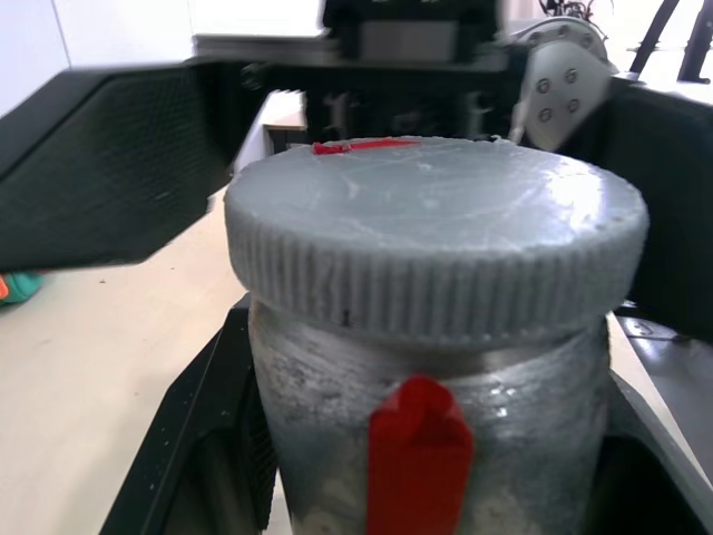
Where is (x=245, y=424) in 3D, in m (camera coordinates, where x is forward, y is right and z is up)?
(0.060, -0.015, -0.021)

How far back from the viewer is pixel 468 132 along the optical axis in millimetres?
103

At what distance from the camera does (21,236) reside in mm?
72

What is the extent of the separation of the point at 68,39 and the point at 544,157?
31.30 inches

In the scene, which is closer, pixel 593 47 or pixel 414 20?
pixel 414 20

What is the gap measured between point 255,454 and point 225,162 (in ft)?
0.200

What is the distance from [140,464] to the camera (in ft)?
0.184

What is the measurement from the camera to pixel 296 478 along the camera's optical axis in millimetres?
61

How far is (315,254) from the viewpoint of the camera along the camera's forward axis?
0.053 m

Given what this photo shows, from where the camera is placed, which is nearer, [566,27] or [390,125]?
[390,125]

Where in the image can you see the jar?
(422,390)

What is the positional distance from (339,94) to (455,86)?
2.6 centimetres

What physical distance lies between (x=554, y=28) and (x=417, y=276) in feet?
0.642

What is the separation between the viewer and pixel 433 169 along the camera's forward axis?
62 millimetres

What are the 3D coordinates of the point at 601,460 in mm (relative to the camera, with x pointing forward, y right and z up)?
(64, 36, -28)

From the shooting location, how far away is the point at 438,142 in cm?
7.4

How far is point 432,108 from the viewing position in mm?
102

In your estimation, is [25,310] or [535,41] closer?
[535,41]
